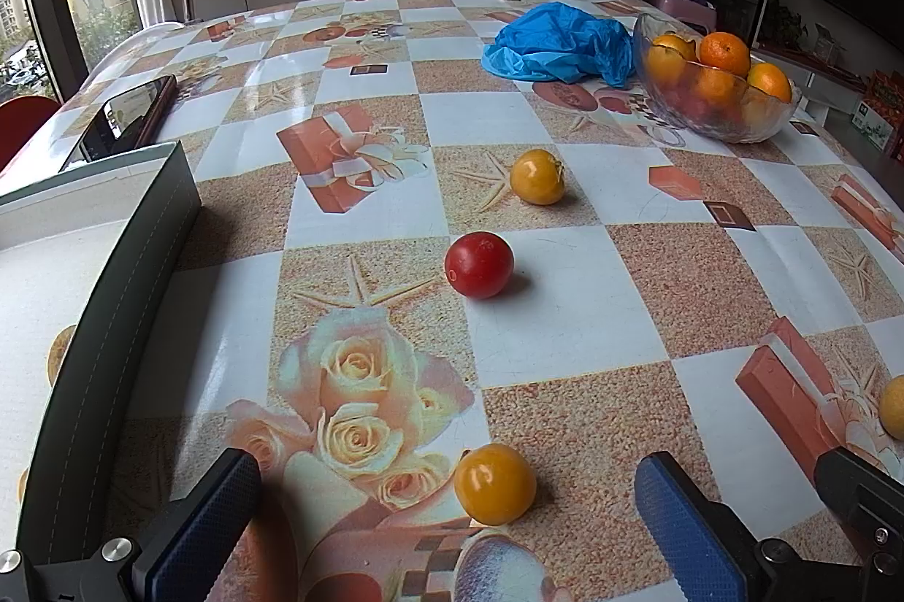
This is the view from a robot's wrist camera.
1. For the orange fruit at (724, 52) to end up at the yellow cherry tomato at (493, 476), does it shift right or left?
Left.
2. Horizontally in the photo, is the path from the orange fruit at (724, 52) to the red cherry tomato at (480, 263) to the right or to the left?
Left.
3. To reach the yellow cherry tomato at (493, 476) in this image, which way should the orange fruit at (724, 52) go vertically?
Down.
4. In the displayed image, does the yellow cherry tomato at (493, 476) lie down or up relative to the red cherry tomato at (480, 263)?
Down.
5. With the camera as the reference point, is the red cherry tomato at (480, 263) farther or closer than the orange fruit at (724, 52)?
Closer.
